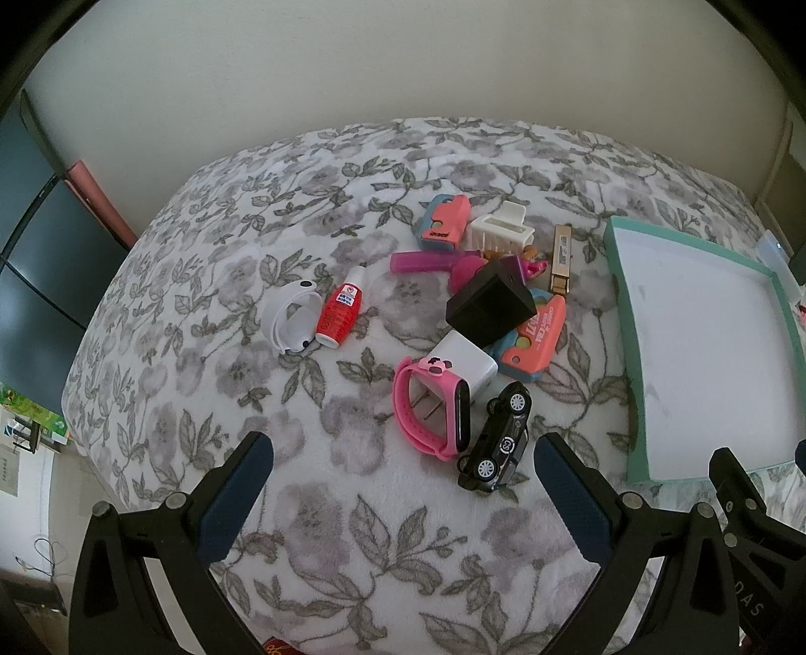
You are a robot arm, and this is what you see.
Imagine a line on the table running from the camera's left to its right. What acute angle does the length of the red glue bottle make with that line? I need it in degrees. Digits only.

75

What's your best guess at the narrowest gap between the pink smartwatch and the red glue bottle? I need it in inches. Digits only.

2.4

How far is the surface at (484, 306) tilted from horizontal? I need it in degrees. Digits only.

67

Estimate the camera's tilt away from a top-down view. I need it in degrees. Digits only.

32

